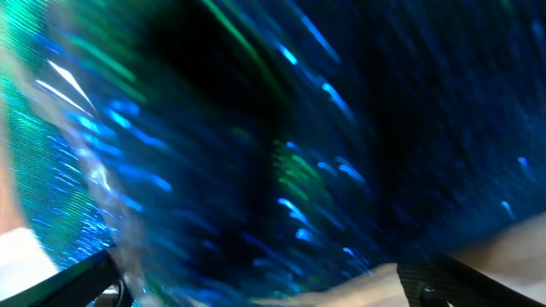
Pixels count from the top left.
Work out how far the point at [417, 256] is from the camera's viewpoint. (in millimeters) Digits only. 87
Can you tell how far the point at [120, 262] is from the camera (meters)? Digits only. 0.082
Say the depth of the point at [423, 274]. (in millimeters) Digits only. 81
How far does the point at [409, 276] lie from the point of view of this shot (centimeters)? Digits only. 8.8
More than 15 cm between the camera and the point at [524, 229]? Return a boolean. False
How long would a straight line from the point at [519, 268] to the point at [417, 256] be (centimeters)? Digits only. 3.1
